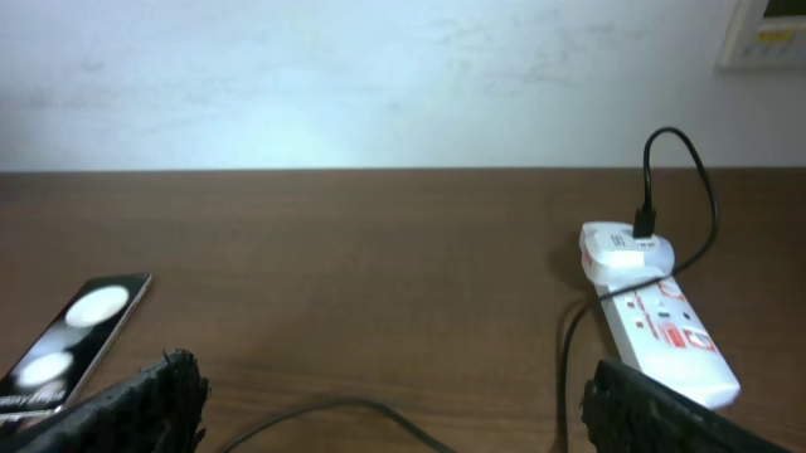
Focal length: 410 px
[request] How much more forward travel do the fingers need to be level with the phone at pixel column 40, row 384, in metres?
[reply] approx. 0.176m
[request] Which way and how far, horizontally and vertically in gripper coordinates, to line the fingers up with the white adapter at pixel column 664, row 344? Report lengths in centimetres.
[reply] right: 19.8cm, down: 13.7cm
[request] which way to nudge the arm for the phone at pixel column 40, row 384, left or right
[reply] left
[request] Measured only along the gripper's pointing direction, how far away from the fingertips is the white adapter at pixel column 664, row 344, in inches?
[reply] approx. 6.7in
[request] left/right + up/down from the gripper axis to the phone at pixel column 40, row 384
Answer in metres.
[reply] left: 0.297m, down: 0.188m
